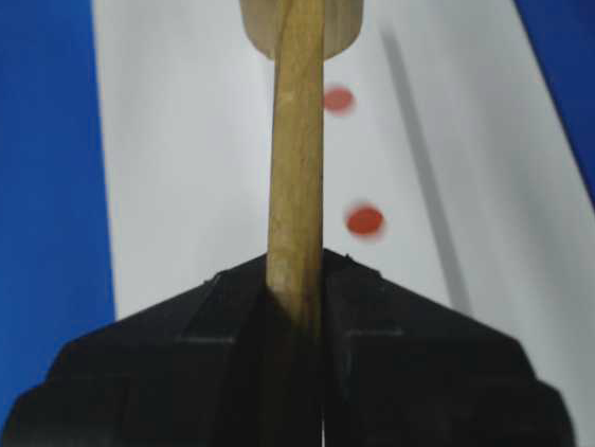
Where in the image do you see the handle, and how far from the camera (in cm)?
294,155, 12.4cm
